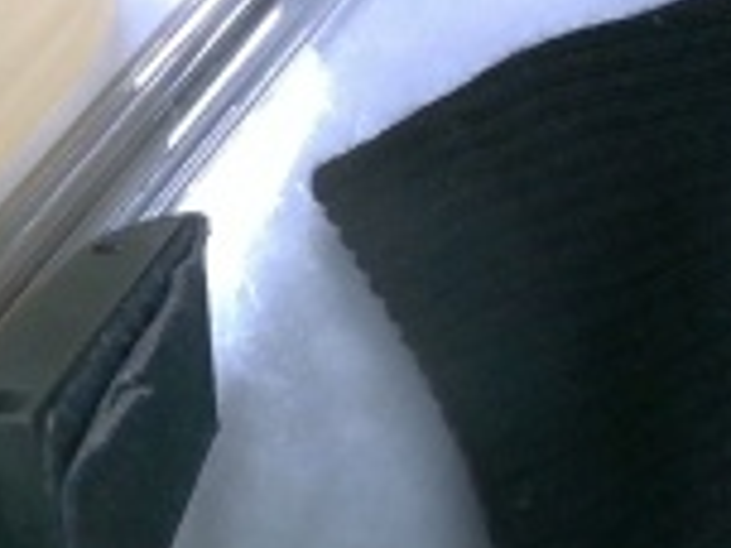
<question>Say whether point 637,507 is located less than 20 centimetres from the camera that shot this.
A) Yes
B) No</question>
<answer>A) Yes</answer>
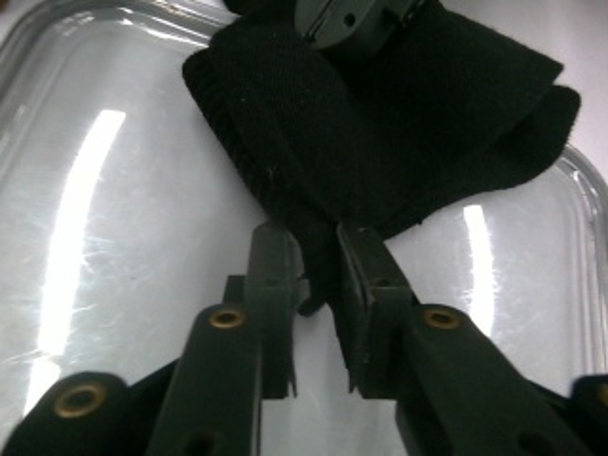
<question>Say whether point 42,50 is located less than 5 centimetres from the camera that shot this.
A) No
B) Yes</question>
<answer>A) No</answer>
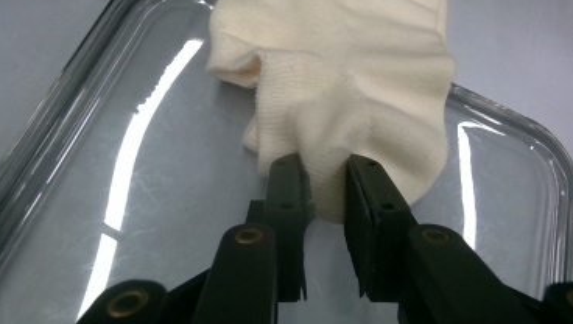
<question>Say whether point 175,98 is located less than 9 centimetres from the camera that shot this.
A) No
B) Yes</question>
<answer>A) No</answer>
